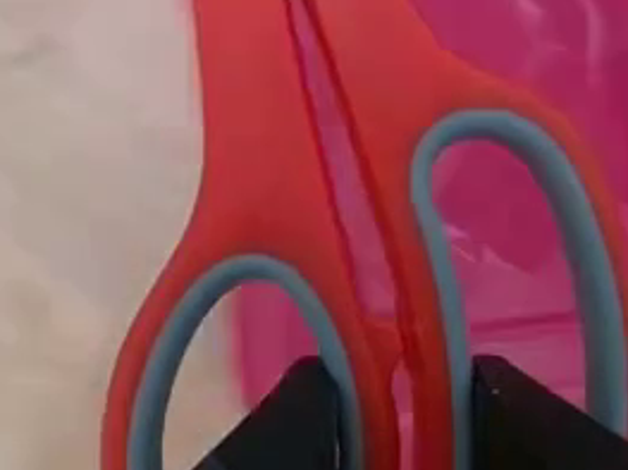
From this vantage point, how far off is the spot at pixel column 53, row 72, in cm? approximately 21 centimeters
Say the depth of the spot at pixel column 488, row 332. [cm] approximately 20 centimeters
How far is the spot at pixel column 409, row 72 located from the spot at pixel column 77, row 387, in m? approximately 0.14 meters
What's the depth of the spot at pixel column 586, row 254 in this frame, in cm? approximately 10 centimeters
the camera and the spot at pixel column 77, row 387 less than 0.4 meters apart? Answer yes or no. yes
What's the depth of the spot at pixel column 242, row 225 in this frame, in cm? approximately 10 centimeters
